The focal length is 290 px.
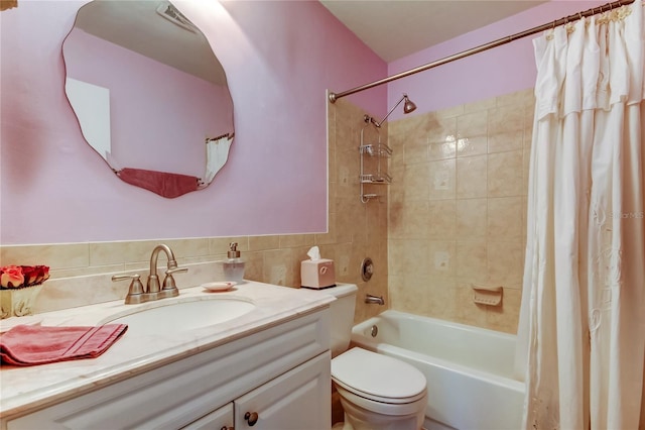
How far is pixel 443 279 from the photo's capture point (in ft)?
6.98

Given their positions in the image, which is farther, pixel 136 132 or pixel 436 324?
pixel 436 324

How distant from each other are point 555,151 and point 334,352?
1397mm

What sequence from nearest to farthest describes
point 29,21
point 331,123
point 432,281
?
point 29,21 → point 331,123 → point 432,281

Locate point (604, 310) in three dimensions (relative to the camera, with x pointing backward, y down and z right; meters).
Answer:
(-1.13, 0.37, 1.09)

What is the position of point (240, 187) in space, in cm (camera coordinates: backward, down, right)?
(-132, -13, -37)

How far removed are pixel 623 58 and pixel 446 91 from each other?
107cm

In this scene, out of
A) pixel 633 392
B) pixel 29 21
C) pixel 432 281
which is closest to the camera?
pixel 29 21

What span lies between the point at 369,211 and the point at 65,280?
1.74m

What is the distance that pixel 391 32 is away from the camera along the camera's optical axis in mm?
2051

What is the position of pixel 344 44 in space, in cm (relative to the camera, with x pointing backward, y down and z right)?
(-197, -115, 15)

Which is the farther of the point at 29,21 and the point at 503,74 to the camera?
the point at 503,74

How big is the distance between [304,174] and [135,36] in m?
0.93

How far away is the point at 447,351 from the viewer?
2006mm

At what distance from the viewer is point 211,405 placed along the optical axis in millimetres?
621

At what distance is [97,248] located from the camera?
2.94 feet

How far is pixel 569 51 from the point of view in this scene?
1.25 metres

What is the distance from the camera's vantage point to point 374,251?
7.29 ft

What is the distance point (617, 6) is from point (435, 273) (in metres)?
1.64

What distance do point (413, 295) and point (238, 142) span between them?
172cm

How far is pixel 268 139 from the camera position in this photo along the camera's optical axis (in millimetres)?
1449

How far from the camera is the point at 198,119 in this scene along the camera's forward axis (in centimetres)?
119

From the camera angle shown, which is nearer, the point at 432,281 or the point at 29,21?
the point at 29,21
